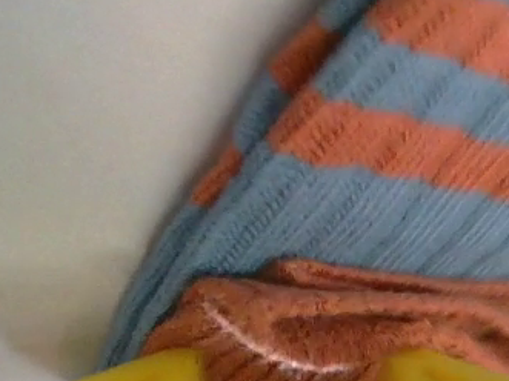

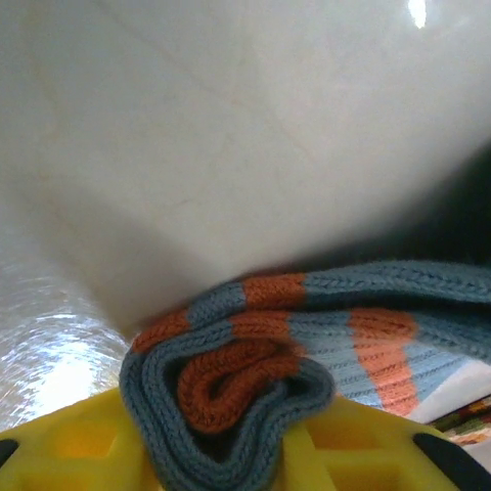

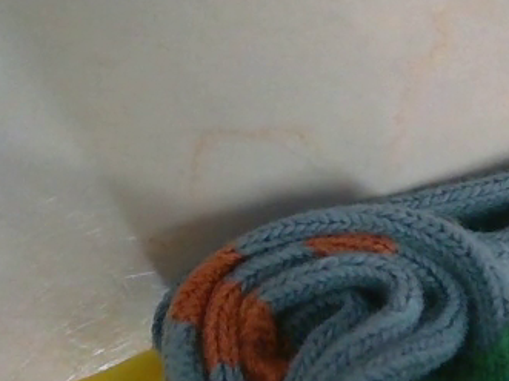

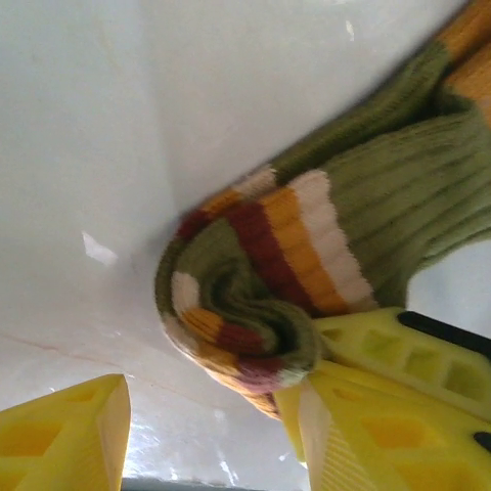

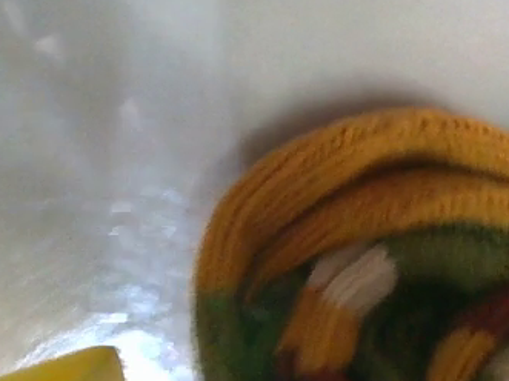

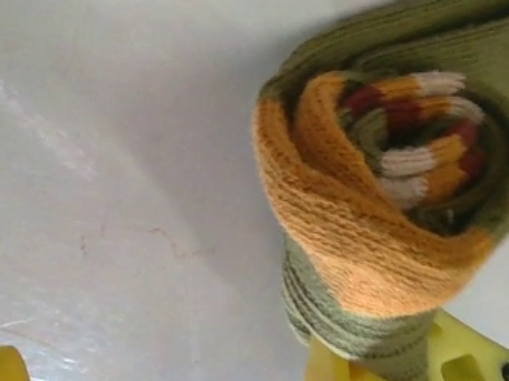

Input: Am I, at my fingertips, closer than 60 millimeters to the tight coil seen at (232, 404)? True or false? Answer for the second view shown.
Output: true
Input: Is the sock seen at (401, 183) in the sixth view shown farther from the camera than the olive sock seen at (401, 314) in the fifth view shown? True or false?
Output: true
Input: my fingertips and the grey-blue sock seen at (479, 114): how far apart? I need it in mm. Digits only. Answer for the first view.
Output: 50
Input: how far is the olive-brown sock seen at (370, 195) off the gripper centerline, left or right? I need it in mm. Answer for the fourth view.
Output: right 44
